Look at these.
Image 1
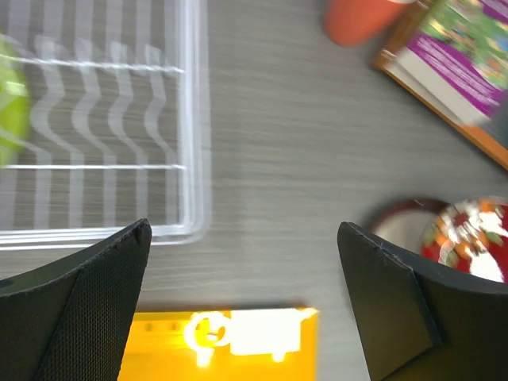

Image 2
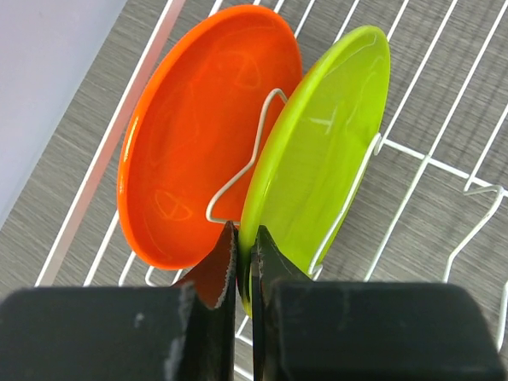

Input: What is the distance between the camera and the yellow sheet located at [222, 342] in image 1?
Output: I'd say 31.1 centimetres.
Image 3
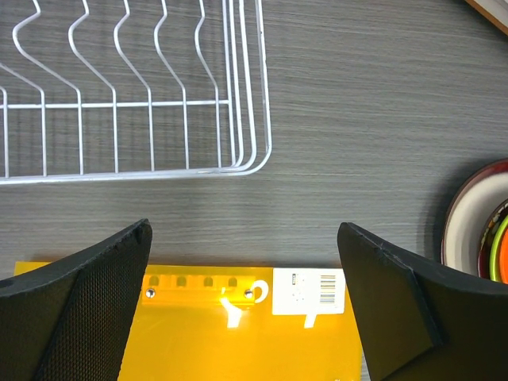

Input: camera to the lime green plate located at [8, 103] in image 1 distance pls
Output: Looks like 29.6 centimetres.
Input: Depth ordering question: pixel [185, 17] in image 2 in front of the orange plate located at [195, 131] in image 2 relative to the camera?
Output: no
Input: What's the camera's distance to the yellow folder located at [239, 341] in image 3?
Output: 28.0 centimetres or so.
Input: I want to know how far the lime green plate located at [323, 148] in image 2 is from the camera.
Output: Close to 18.5 centimetres.
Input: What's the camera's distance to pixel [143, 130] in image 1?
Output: I'd say 34.6 centimetres.
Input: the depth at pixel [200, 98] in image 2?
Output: Around 15.8 centimetres.
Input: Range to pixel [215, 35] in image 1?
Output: Somewhere near 38.4 centimetres.
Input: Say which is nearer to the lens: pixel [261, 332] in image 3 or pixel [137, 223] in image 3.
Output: Pixel [137, 223] in image 3, it seems.
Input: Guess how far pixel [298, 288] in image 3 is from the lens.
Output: The depth is 28.7 centimetres.
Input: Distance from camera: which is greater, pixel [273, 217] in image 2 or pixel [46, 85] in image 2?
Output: It would be pixel [46, 85] in image 2.
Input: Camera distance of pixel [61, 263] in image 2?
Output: Approximately 29.1 centimetres.
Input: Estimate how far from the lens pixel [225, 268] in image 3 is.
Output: The depth is 28.0 centimetres.
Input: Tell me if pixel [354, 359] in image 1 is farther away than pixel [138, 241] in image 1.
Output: yes
